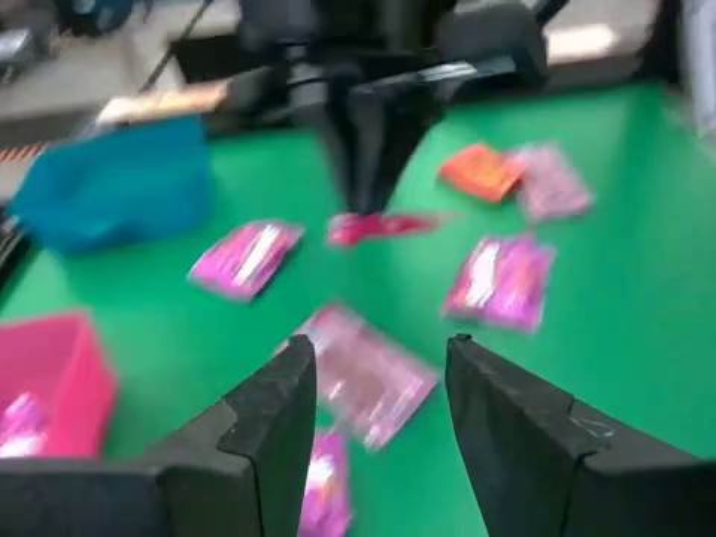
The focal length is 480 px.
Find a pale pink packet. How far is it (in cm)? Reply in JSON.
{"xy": [236, 267], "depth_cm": 43.2}
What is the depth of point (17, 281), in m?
0.483
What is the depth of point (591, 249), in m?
0.396
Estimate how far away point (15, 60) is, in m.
3.509
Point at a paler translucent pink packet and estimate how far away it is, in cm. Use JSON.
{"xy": [498, 293], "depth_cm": 36.6}
